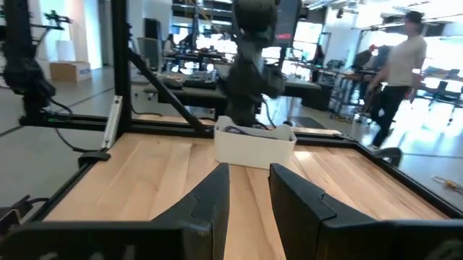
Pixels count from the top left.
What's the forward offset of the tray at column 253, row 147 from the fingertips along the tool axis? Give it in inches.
16 inches

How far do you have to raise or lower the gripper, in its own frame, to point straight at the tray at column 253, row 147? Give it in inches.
down 7 inches

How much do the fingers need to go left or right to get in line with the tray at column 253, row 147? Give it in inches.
right 2 inches

